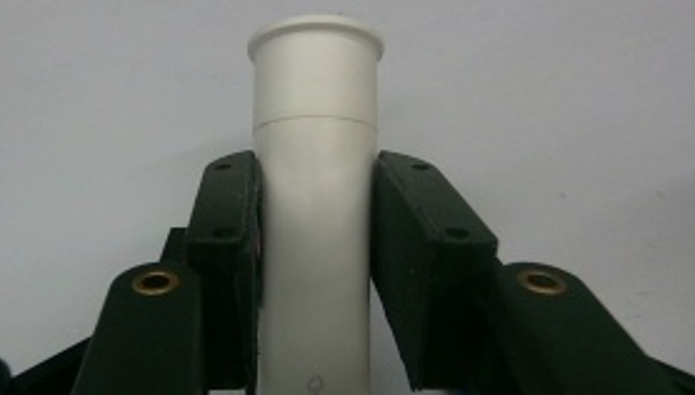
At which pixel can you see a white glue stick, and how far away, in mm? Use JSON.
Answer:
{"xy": [316, 113], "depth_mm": 96}

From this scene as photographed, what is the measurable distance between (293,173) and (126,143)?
0.082 metres

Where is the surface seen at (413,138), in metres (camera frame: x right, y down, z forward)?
(0.018, -0.016, 0.155)

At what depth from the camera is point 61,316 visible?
124 millimetres

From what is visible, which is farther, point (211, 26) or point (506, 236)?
point (211, 26)

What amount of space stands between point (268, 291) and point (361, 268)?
1.7 centimetres

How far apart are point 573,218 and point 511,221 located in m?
0.015

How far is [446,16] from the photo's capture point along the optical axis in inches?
7.21

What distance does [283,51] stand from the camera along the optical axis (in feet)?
0.328

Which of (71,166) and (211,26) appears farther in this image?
(211,26)

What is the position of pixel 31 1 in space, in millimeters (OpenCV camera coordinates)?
(-116, -72, 189)

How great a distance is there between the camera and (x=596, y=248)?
13.7cm

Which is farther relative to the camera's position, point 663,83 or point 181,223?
point 663,83

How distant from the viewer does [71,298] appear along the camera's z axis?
4.97 inches

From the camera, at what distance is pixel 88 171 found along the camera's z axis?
5.82 inches

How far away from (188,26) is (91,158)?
6.0cm

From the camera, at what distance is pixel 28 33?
0.589ft

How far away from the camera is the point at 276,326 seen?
91mm
